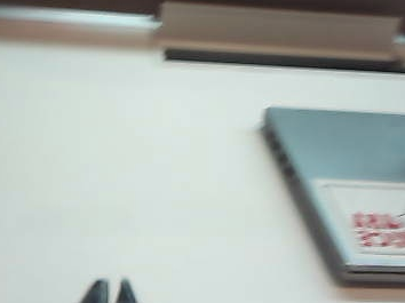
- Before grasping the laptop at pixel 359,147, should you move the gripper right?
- yes
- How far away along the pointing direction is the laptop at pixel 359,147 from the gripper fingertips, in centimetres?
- roughly 33.3 centimetres
